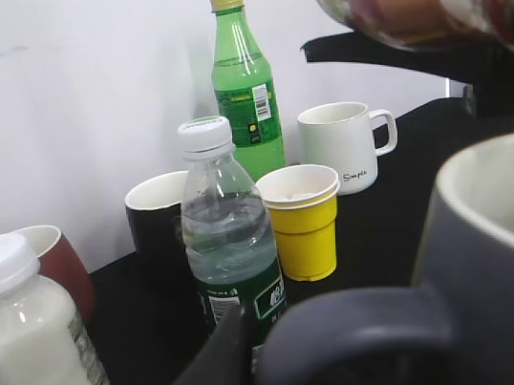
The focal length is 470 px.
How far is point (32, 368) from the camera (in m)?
0.244
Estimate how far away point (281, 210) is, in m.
0.375
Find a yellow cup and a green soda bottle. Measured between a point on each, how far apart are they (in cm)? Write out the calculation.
Yellow cup: pixel (302, 221), depth ≈ 37.6 cm
Green soda bottle: pixel (246, 96), depth ≈ 46.1 cm
Gap across the image ≈ 13.0 cm
Depth gap = 46.1 - 37.6 = 8.5 cm
Distance = √(gap across the image² + depth gap²) = √(13.0² + 8.5²) = 15.5 cm
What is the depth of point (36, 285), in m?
0.251
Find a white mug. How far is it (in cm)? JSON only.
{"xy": [340, 144], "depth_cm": 53.4}
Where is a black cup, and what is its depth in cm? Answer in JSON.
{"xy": [155, 224], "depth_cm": 39.8}
